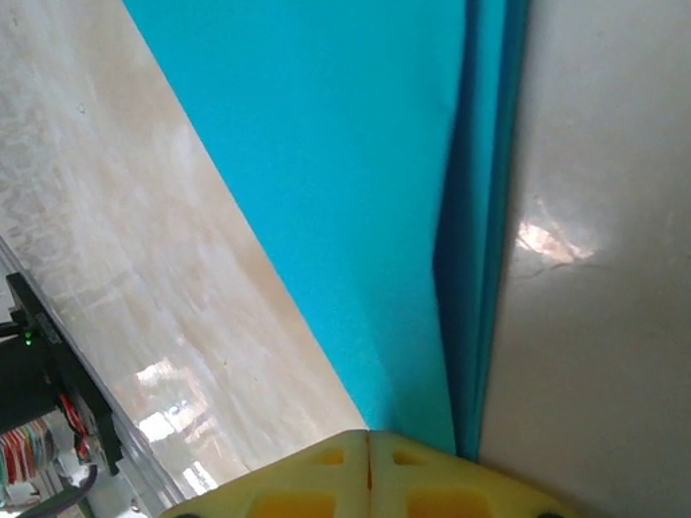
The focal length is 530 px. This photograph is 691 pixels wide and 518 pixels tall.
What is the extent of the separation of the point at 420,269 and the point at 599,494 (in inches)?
1.41

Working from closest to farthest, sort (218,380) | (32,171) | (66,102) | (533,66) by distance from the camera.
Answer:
1. (533,66)
2. (218,380)
3. (66,102)
4. (32,171)

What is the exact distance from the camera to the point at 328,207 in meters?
0.083

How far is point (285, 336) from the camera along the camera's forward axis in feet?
0.374

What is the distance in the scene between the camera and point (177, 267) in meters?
0.151

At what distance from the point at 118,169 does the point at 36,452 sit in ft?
2.546

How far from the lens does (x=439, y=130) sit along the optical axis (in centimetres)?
6.1

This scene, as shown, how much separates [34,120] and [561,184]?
232 mm

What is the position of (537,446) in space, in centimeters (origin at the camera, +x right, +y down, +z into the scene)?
(2.6, 2.5, 6.9)

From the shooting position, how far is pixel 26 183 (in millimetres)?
287

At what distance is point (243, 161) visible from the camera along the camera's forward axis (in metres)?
0.098

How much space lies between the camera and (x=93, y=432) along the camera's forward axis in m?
0.354

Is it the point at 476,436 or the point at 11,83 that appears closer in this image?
the point at 476,436

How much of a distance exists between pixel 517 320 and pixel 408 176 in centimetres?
2.3

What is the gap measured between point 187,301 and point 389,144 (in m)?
0.104

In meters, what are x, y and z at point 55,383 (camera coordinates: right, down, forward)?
(-0.204, 0.087, 0.376)

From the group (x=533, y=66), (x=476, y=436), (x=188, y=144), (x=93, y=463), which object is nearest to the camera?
(x=533, y=66)

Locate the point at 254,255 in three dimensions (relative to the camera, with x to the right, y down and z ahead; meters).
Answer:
(-0.019, -0.001, 0.112)

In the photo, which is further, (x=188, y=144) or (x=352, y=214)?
(x=188, y=144)

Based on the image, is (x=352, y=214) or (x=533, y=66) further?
(x=352, y=214)

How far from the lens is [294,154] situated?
8.5 cm

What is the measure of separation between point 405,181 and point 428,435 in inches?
1.61

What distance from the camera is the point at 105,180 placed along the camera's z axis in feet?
0.573
